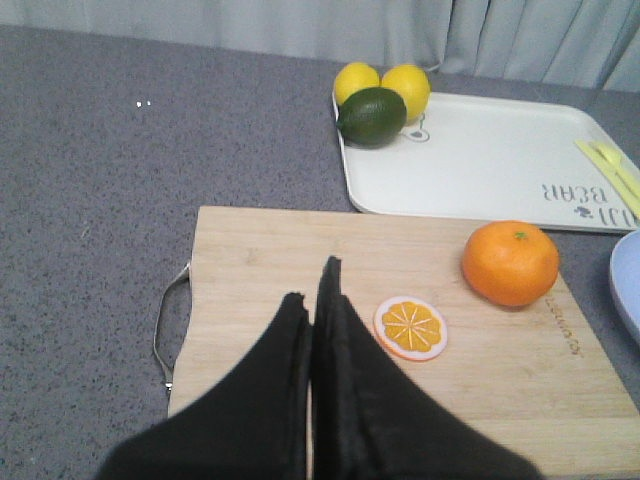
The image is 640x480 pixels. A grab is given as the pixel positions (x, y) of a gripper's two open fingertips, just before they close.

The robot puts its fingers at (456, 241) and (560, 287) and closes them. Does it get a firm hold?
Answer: Yes

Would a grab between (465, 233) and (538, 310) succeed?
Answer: Yes

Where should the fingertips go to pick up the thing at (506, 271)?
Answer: [[458, 239], [558, 296]]

